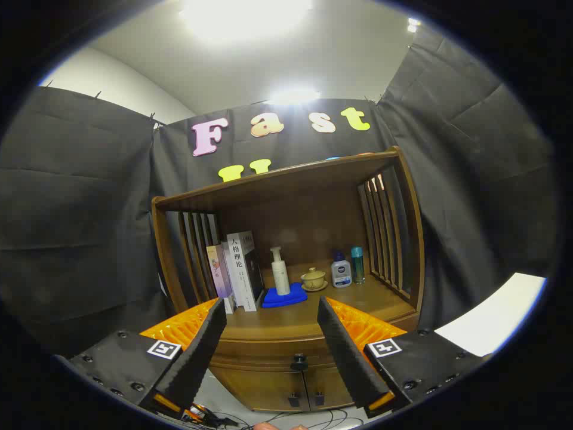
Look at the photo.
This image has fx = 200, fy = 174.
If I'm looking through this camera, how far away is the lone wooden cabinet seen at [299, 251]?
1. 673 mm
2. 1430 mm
1.
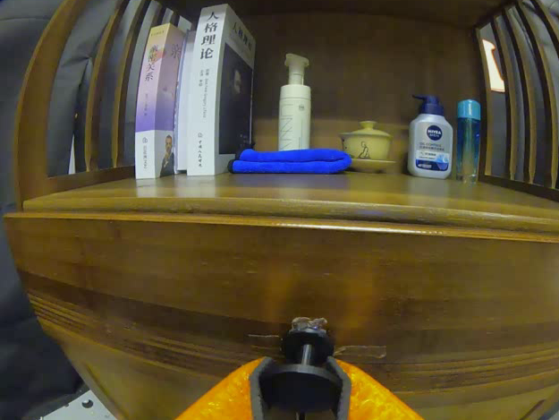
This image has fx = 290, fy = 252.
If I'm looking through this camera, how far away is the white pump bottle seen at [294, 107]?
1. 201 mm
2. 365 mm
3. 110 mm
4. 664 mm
2.
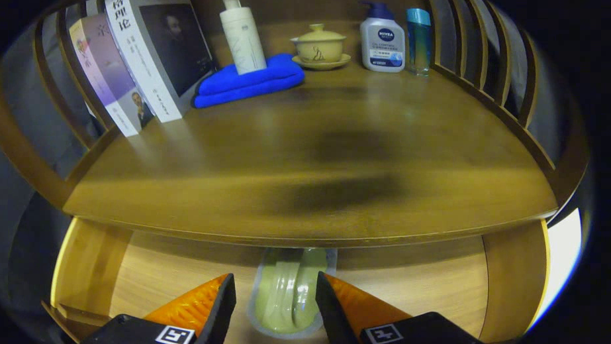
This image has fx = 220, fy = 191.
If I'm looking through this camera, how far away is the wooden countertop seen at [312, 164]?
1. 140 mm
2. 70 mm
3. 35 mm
1.
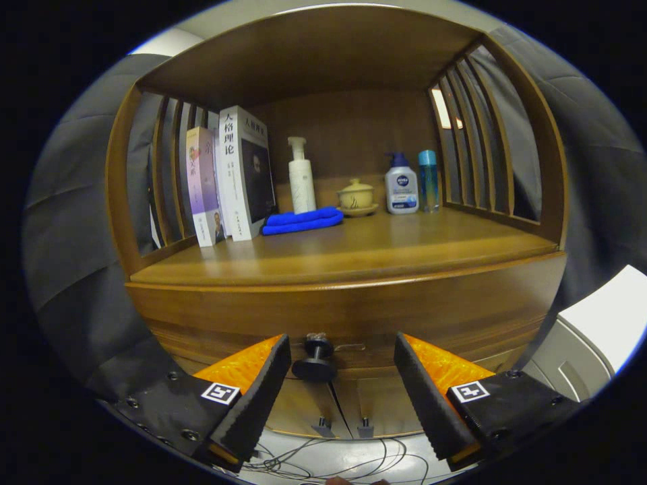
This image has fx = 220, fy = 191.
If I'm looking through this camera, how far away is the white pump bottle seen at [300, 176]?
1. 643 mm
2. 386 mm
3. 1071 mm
2.
